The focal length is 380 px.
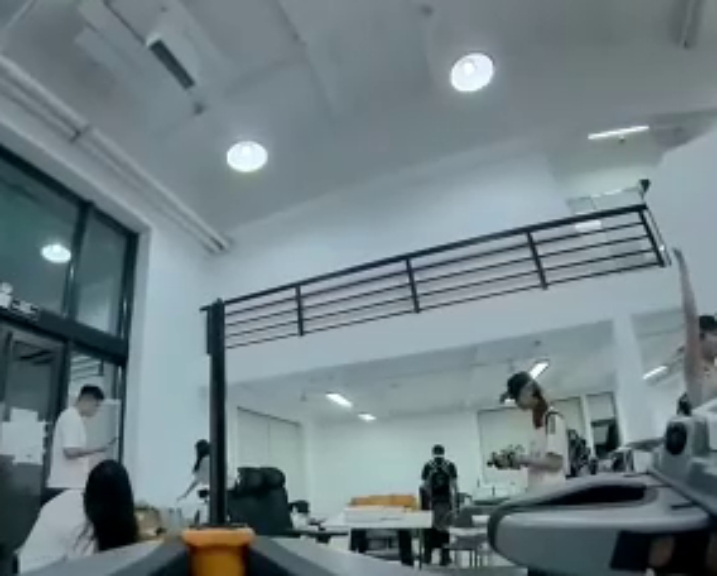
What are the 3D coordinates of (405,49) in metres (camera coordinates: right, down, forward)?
(0.731, -2.968, 4.727)

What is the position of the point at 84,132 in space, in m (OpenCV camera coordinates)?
(-2.835, -1.881, 3.401)

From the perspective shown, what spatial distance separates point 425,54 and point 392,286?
2.972 metres

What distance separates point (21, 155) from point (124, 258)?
6.310 feet

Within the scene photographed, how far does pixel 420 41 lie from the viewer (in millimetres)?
4673

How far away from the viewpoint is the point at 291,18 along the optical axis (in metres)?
4.069

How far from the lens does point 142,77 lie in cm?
343.1

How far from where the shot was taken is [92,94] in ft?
12.412

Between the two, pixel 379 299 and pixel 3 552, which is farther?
pixel 379 299

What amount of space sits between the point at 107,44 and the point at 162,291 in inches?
119.74

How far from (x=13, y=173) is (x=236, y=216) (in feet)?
11.791

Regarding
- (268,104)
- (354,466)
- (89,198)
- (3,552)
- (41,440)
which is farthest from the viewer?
(354,466)

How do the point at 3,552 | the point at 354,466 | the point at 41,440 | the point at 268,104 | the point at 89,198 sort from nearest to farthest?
the point at 3,552 → the point at 41,440 → the point at 89,198 → the point at 268,104 → the point at 354,466

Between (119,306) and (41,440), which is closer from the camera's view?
(41,440)

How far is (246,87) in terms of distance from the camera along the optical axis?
4.636m

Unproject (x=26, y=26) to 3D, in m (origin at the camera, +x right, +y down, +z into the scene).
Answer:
(-3.163, -3.075, 2.732)

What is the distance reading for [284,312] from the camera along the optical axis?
5.101m

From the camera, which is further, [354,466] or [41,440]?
[354,466]

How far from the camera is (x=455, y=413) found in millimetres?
8117

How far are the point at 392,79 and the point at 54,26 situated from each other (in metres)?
4.084

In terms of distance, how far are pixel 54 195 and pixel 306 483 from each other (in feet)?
24.618

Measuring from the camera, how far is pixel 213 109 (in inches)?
186.65

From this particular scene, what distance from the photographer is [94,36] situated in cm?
287.6
